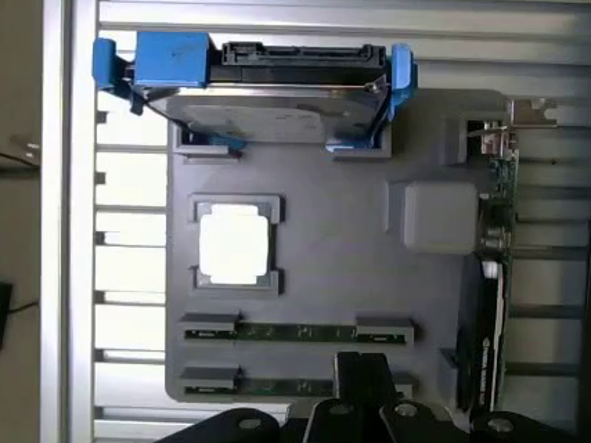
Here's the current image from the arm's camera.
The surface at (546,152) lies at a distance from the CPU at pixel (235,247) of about 0.208 m.
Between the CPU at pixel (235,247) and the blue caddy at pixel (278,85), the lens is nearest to the blue caddy.
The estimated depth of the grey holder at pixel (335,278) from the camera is 0.351 m.
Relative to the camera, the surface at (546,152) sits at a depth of 0.345 m.
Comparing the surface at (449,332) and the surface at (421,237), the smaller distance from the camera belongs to the surface at (421,237).
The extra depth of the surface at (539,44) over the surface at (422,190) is 0.131 m.
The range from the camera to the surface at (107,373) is 0.373 m.
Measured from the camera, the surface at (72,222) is 0.370 m away.
